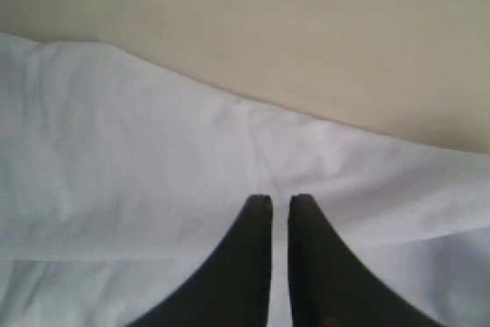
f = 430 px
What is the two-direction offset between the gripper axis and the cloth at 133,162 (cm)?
left 9.1, then down 5.8

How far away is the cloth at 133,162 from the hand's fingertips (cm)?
18.3

